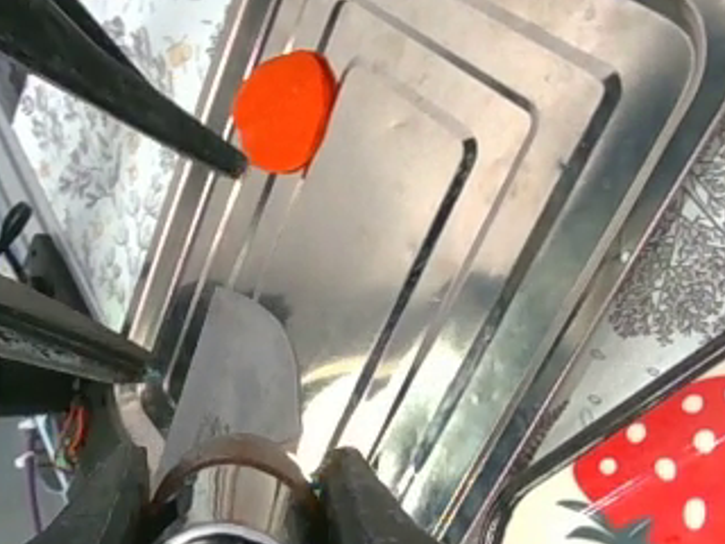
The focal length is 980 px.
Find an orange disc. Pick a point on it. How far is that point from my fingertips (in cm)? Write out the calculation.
Where the fingertips would meet: at (237, 460), depth ≈ 14.9 cm
Orange disc: at (284, 103), depth ≈ 46.3 cm
Ahead = object depth - fingertip depth = 46.3 - 14.9 = 31.4 cm
Right of the fingertips ≈ 2.0 cm
Down from the fingertips ≈ -13.0 cm
Distance = sqrt(ahead^2 + right^2 + down^2) = sqrt(31.4^2 + 2.0^2 + (-13.0)^2) = 34.0 cm
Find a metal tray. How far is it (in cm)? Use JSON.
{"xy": [524, 32], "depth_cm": 35.7}
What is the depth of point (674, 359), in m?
0.312
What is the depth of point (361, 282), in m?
0.431
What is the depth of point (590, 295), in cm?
33.4
